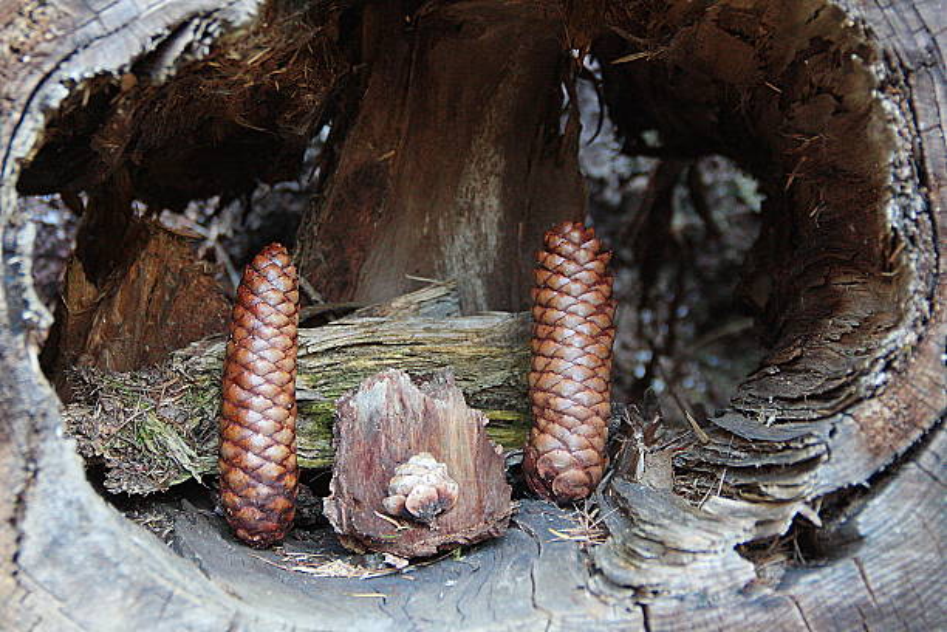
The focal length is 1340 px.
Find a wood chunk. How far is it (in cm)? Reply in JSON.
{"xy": [395, 442], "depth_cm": 54.1}
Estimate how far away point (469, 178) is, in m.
0.67
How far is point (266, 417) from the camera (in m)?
0.53
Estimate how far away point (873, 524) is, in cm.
46.8
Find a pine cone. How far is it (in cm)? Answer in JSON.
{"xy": [262, 401], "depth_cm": 53.1}
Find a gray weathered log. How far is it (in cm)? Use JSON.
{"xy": [328, 366], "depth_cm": 59.9}
